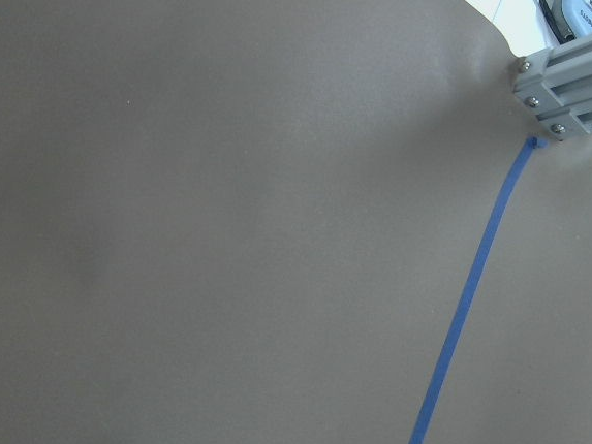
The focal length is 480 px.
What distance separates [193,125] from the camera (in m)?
0.239

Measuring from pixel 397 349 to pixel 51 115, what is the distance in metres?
0.223

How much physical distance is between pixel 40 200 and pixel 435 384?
245 mm

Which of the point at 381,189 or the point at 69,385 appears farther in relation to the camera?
the point at 381,189

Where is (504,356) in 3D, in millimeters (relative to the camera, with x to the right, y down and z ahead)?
(143, 92, 330)

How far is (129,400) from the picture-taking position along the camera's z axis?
0.713 ft

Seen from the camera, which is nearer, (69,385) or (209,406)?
(69,385)

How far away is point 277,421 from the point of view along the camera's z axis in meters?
0.250

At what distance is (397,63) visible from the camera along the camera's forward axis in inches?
11.87

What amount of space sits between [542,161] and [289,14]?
0.221m

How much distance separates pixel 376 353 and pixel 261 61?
0.584 ft

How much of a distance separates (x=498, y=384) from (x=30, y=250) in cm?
29.5

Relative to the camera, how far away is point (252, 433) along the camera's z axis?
0.244 metres

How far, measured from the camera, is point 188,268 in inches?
9.19

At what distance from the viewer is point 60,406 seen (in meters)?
0.204

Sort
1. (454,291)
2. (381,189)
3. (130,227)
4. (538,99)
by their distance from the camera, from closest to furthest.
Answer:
(130,227)
(381,189)
(454,291)
(538,99)

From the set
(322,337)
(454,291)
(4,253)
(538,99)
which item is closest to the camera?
(4,253)

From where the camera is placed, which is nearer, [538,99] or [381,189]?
[381,189]

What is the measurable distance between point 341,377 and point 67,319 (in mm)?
146

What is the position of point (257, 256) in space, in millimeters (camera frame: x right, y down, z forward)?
(-20, 18, 251)

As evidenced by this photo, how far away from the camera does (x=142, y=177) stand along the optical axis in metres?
0.226

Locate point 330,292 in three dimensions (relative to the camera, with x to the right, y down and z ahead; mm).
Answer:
(19, 40, 269)

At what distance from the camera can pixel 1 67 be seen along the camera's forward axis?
201 mm
